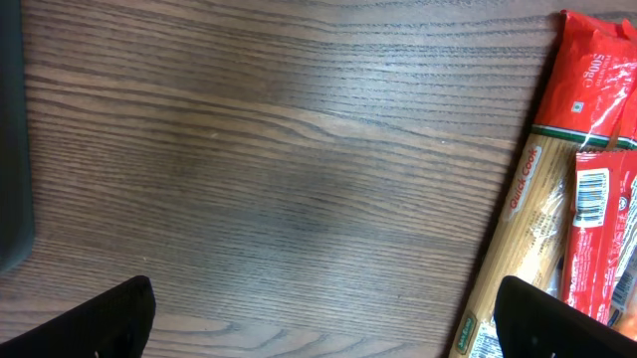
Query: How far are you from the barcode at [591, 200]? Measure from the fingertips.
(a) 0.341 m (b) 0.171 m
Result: (b) 0.171 m
